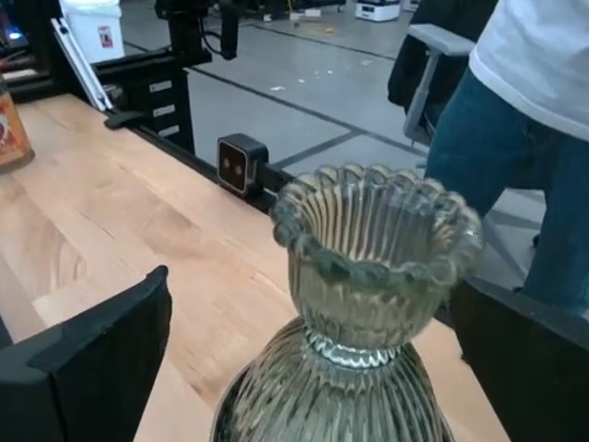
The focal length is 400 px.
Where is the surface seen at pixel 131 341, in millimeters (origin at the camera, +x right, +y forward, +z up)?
(-33, 79, -24)

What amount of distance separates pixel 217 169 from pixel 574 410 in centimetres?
36.3

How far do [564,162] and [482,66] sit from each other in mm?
214

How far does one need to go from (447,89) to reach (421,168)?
0.935m

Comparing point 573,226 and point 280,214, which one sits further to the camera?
point 573,226

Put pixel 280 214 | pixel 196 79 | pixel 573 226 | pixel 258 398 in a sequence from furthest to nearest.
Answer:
pixel 196 79 > pixel 573 226 > pixel 258 398 > pixel 280 214

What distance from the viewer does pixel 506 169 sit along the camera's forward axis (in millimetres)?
758

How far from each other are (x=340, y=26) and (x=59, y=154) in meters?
5.383

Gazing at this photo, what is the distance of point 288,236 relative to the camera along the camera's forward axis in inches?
2.69

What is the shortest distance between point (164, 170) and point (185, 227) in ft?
0.361

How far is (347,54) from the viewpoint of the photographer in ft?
13.203

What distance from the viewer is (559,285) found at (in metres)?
0.819

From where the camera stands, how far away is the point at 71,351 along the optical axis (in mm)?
62

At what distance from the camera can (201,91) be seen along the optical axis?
3.017 meters

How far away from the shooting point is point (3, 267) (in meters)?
0.303

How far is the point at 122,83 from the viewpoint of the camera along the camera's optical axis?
0.678 m

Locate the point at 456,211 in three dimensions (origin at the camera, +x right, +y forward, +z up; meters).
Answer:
(0.030, 0.075, 0.002)

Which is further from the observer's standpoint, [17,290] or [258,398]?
[17,290]

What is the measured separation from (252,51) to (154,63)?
362.9 centimetres

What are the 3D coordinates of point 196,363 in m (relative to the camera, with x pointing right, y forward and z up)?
(-0.060, 0.243, -0.088)

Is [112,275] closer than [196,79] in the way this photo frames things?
Yes

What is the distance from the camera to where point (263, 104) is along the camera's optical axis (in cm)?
286.8

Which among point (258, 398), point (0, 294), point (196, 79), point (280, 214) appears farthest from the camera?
point (196, 79)
